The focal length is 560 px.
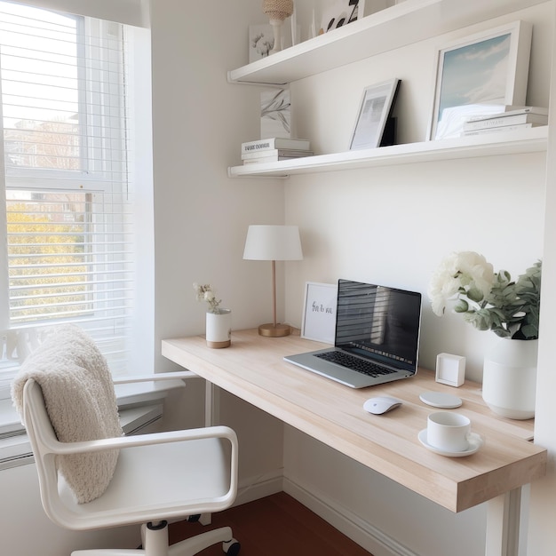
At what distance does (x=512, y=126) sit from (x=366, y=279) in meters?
0.91

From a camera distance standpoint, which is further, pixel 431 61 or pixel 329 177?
pixel 329 177

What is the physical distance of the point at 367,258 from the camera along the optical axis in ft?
7.11

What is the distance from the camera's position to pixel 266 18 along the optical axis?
8.06 feet

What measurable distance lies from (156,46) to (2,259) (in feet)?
3.30

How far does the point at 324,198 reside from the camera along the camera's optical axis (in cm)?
236

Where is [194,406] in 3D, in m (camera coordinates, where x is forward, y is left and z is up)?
(2.42, 0.36, -0.55)

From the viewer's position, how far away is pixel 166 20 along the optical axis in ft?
7.28

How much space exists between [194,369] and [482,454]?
1110 millimetres

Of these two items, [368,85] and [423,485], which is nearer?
[423,485]

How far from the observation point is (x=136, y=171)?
7.73 feet

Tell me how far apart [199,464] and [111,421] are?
31 centimetres

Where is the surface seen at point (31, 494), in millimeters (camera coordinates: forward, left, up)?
(1860, 813, -713)

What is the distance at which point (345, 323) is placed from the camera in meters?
2.09

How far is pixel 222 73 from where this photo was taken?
2.39m

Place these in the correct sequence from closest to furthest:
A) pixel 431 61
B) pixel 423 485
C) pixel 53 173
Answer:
pixel 423 485
pixel 431 61
pixel 53 173

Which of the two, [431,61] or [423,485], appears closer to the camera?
[423,485]

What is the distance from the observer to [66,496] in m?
1.59

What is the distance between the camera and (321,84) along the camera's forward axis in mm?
2320

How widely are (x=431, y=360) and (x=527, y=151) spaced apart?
0.74m

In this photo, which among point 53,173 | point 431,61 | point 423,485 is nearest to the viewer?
point 423,485

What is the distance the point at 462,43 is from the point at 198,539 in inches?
73.3

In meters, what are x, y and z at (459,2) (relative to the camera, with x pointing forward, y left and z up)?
(1.49, -0.48, 0.73)
